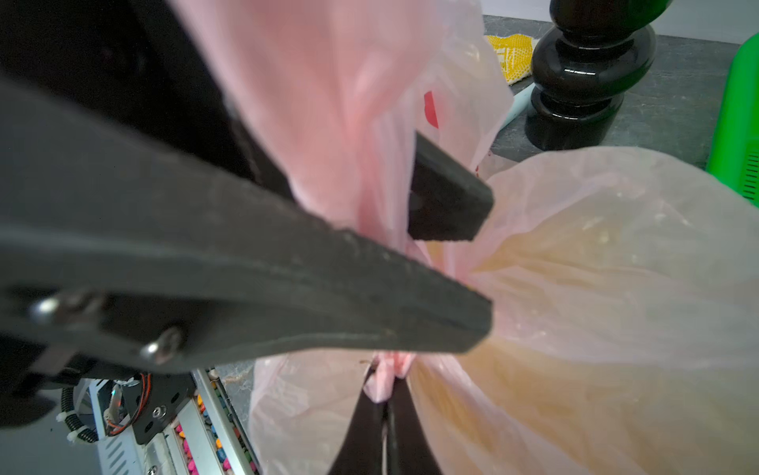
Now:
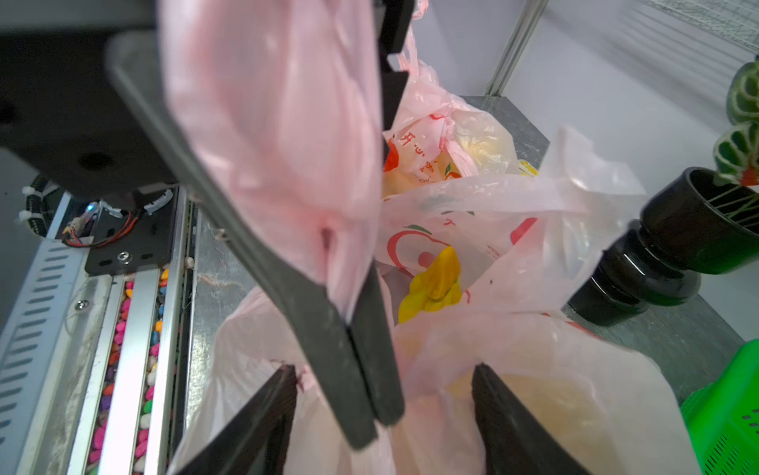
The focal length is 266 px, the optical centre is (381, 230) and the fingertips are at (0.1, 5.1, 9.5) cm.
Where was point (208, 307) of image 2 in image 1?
[244, 401]
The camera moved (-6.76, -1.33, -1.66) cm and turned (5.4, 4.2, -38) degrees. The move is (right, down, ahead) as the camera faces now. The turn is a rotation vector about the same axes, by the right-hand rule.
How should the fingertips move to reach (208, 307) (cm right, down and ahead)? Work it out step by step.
In image 1: (244, 401)
Lens distortion: small, but non-square pixels can throw off triangulation
Estimated depth ≈ 28.2 cm
Right of the camera ≈ -18.5 cm
Down from the camera ≈ 7.6 cm
Offset = (right, down, depth) − fingertips = (-18.5, 7.6, 28.2) − (0.1, 5.1, 9.5) = (-18.6, 2.5, 18.7) cm
Between the fingers? no
